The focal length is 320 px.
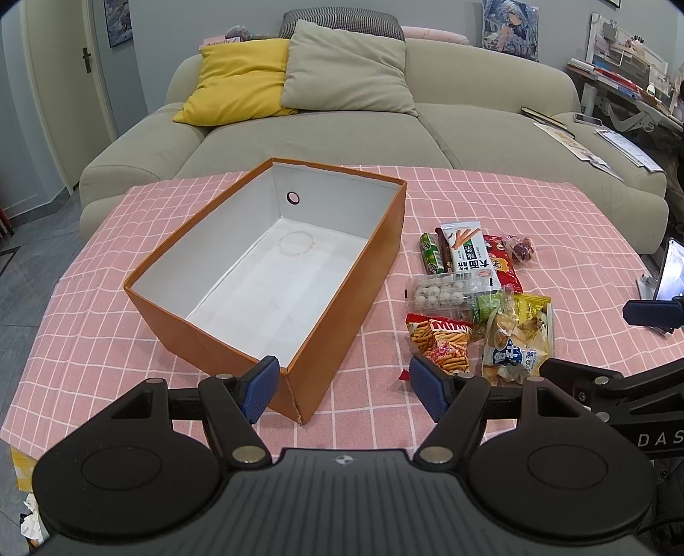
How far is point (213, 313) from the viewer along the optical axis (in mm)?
390

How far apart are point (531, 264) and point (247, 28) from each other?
1.440 meters

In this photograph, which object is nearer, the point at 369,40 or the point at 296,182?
the point at 296,182

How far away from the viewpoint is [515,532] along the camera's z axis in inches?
1.41

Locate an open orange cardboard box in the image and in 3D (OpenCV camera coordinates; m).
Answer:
[342,294], at (-0.001, 0.007, 0.269)

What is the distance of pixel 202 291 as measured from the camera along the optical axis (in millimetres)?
399

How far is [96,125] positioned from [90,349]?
2690 millimetres

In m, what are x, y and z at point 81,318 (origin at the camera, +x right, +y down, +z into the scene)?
(-0.415, 0.052, 0.376)

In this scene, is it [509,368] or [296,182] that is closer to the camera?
[509,368]

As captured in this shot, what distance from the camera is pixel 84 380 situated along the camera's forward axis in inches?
12.07

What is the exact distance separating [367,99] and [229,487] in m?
1.054

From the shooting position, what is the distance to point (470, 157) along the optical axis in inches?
28.39

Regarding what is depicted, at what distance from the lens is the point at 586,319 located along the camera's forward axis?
1.218 feet

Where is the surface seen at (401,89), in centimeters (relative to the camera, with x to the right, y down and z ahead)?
(19.6, -66.8, 92.3)

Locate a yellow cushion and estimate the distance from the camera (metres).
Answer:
(240, 81), 0.875 metres

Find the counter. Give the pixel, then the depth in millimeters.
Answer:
[128,324], 373 millimeters

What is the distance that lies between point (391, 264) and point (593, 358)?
320mm

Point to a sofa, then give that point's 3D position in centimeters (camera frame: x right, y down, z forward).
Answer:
[384,137], at (11.0, -39.5, 77.7)

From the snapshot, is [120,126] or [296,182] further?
[120,126]

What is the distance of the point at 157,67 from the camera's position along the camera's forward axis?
1079mm

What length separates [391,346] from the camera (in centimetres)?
35.5
